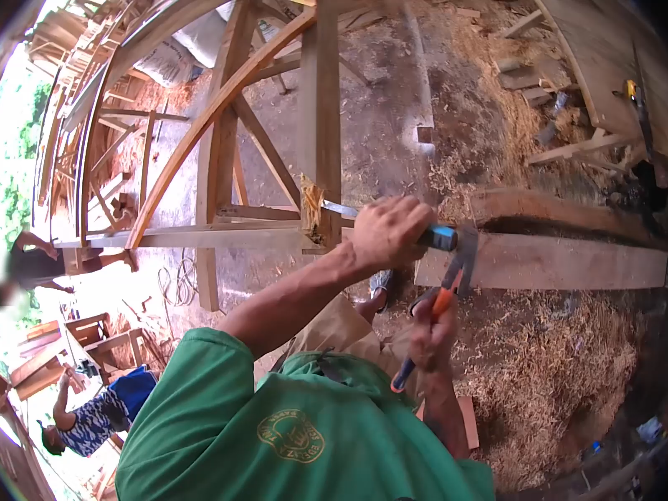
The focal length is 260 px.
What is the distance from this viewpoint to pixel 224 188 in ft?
2.236

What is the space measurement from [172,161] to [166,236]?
6.85 inches

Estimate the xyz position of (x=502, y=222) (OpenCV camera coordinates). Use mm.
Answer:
(821, -143, 1051)

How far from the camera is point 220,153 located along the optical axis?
0.644 m

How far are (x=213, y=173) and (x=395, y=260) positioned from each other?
0.573m

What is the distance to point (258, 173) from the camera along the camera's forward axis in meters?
1.520

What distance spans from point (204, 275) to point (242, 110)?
50.6 cm

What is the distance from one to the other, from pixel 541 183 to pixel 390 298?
1.113m

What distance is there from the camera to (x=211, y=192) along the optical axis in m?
0.638

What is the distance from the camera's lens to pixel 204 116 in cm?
40.4

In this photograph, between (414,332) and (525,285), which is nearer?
(414,332)

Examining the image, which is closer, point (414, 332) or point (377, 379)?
point (414, 332)

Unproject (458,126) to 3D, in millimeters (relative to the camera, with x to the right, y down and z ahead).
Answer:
(665, -664, 1136)

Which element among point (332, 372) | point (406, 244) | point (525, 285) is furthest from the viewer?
point (525, 285)

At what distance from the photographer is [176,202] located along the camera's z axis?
1695 mm

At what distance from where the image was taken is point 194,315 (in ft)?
5.660

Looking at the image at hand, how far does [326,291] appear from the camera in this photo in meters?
0.340

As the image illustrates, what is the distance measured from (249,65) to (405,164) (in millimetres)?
1021

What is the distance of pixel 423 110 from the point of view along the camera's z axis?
118.8cm

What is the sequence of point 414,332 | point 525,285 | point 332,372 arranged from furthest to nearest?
point 525,285 → point 332,372 → point 414,332

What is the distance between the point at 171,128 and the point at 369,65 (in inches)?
61.55

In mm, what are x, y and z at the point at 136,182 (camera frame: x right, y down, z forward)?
(-1977, -691, 1943)
